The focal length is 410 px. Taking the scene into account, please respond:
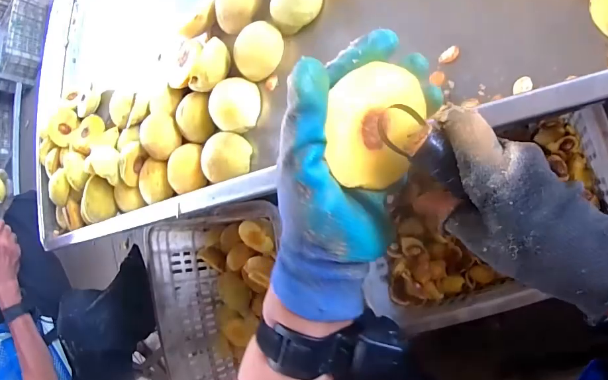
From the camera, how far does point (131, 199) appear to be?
554 millimetres

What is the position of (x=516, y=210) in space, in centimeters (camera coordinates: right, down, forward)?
(10.5, 1.2, 18.5)

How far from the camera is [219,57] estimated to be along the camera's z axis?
1.479 feet

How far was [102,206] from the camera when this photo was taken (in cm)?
57.6

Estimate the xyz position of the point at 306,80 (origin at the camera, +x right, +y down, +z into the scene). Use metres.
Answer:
(0.000, -0.055, 0.206)

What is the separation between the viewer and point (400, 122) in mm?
237

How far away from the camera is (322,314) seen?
0.797ft

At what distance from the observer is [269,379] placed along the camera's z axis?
0.262 meters

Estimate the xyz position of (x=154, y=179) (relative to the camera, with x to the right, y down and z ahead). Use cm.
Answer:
(-20.2, -1.0, 52.1)

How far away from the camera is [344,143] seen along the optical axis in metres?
0.230

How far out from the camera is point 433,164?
0.217 meters

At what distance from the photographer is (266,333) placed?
26.5 centimetres
